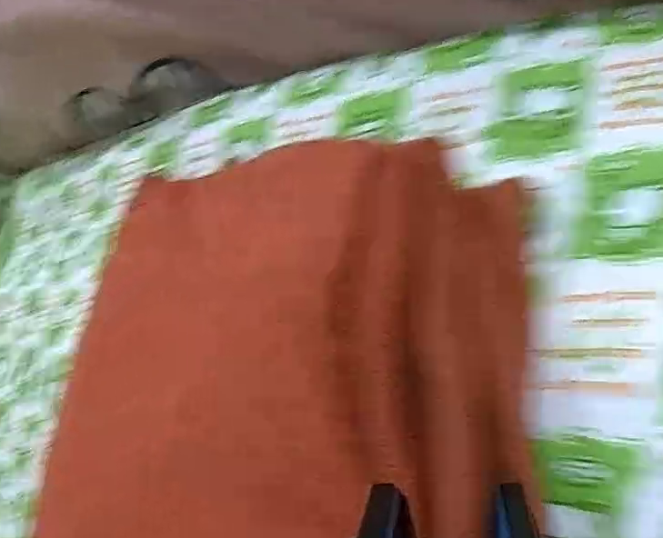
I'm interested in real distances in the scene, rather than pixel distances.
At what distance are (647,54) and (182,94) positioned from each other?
30.2cm

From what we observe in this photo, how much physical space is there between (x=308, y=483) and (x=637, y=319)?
0.098m

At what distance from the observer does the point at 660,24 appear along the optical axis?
17.4 centimetres

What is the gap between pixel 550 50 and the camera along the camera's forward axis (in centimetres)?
20.1

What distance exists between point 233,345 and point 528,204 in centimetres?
10.6

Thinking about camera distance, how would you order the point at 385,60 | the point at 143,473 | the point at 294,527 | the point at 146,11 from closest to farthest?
the point at 294,527, the point at 143,473, the point at 385,60, the point at 146,11

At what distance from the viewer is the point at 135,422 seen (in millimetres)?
201

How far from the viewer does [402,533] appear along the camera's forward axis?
101 millimetres

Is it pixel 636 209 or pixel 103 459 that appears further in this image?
pixel 103 459

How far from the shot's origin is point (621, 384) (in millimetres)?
125

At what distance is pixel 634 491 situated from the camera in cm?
10.9

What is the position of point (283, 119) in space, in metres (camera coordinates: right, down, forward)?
(-0.027, -0.078, 0.286)

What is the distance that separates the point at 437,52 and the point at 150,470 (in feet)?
0.684

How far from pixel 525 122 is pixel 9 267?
1.683 ft

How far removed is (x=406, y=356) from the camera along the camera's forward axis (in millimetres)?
146

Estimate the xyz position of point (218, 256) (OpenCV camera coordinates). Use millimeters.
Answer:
(-44, -6, 218)

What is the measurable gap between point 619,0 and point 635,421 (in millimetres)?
184

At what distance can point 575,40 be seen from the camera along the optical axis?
19.6 cm

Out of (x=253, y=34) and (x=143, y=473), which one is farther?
(x=253, y=34)

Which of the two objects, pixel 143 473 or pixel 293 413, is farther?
pixel 143 473

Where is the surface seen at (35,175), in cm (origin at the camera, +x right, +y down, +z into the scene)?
(-34.2, -11.6, 57.3)

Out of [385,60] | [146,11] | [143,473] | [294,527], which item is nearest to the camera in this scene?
[294,527]

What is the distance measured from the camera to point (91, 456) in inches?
8.45
